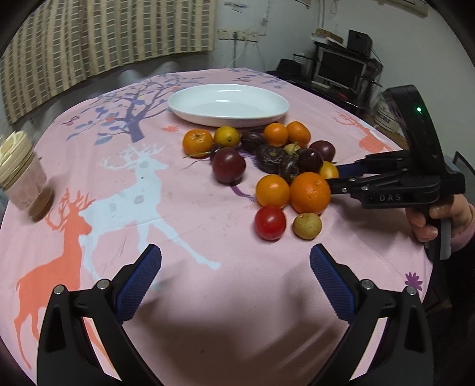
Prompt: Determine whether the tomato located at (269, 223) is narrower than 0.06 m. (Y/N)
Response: Y

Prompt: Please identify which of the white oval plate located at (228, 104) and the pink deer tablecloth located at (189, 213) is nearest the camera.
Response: pink deer tablecloth

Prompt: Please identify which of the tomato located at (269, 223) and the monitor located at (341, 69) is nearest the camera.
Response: tomato

